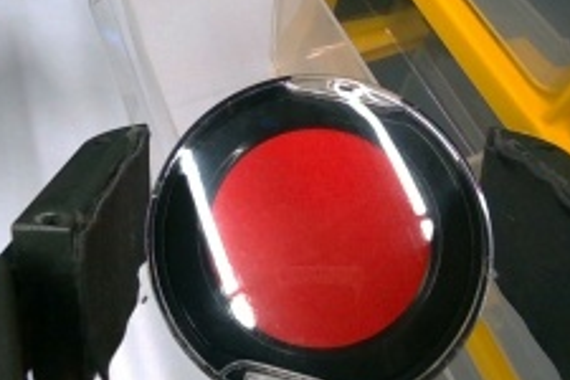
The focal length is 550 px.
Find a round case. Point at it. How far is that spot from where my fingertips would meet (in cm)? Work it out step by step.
Where the fingertips would meet: pixel (303, 153), depth ≈ 11.2 cm
Round case: pixel (320, 244), depth ≈ 8.1 cm
Ahead = object depth - fingertip depth = 8.1 - 11.2 = -3.1 cm
Right of the fingertips ≈ 0.0 cm
Down from the fingertips ≈ 1.2 cm
Distance = sqrt(ahead^2 + right^2 + down^2) = sqrt((-3.1)^2 + 0.0^2 + 1.2^2) = 3.3 cm
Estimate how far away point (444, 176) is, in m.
0.083
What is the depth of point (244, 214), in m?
0.084
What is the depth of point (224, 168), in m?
0.087
